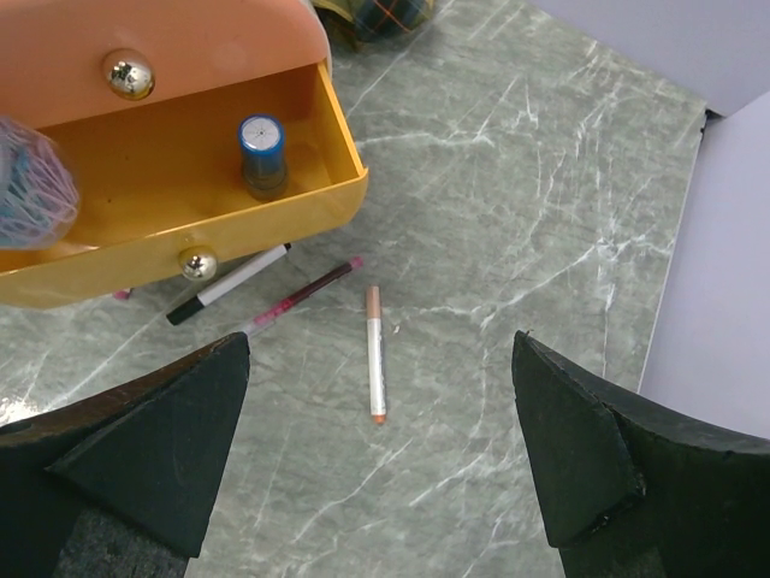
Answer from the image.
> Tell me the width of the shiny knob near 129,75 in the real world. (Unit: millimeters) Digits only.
20
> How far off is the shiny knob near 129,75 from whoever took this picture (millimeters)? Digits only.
223
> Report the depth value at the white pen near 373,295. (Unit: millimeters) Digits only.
442
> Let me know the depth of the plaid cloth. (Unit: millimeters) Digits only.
444
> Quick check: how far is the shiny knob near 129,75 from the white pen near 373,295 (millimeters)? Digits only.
267
